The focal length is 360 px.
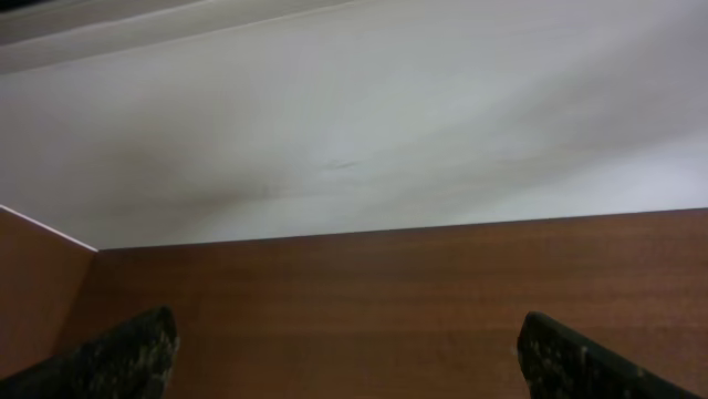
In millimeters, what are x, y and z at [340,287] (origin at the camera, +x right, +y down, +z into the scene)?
(-22, 128, 528)

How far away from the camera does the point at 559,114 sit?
1.129 feet

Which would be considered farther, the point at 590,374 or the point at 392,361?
the point at 392,361

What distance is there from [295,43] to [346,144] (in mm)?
128

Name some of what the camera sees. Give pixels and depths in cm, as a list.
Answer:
- white wall (354, 122): 36.3 cm

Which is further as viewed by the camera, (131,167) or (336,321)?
(336,321)

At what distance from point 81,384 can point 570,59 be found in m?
0.35

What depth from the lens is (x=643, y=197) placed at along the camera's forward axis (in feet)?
1.51

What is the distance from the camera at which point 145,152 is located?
1.368 ft

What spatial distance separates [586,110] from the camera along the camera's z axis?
0.34m

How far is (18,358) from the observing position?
21.18 inches

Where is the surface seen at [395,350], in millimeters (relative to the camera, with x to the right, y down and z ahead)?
(52, 196, 466)

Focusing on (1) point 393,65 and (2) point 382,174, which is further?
(2) point 382,174

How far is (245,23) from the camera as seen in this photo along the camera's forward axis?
0.907ft

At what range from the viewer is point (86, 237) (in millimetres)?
626

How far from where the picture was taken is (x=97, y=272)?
64.7cm

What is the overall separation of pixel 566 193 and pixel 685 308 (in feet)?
0.60

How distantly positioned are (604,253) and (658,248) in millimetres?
64
